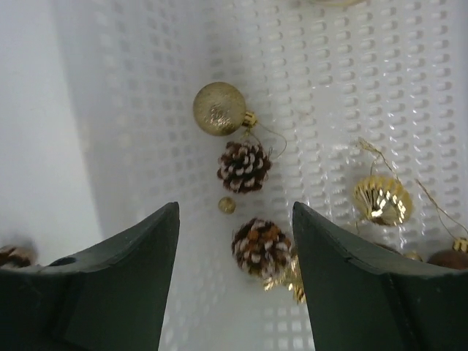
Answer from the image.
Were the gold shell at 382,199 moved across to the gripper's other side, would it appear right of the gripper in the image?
No
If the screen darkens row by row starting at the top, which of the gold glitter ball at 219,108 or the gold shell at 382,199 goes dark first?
The gold glitter ball
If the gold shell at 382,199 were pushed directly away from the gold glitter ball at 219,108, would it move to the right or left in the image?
Right
